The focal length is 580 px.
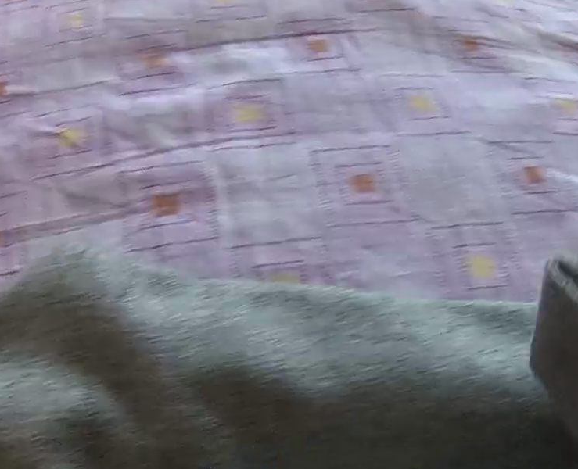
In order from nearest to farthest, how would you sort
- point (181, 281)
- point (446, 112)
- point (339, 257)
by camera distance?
point (181, 281) → point (339, 257) → point (446, 112)

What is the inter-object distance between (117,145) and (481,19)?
0.211 m

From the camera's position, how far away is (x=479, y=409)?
186 millimetres

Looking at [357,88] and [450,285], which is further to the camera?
[357,88]

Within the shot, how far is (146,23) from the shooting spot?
0.967ft

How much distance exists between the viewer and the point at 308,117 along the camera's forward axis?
0.877 ft

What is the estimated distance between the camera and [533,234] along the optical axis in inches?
9.67

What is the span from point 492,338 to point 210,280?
0.344 feet

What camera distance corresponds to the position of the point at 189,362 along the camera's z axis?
0.590 feet

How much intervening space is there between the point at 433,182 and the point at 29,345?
0.179m

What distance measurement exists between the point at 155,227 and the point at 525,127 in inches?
7.19

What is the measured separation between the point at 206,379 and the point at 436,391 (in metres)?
0.077

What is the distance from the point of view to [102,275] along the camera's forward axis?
19.8 cm

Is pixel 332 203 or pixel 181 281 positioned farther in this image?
pixel 332 203

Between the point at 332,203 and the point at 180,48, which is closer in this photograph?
the point at 332,203

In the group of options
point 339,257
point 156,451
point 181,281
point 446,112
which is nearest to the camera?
point 156,451

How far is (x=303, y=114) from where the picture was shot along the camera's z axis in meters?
0.268

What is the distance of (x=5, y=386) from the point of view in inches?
7.01

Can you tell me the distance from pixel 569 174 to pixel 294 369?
6.79 inches

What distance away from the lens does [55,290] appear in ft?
0.640

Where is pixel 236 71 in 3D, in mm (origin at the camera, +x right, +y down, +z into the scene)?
(-26, -81, 280)

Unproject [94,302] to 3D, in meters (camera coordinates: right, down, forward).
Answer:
(-0.066, 0.021, 0.190)

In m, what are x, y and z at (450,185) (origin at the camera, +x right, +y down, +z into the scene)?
(0.071, -0.023, 0.254)
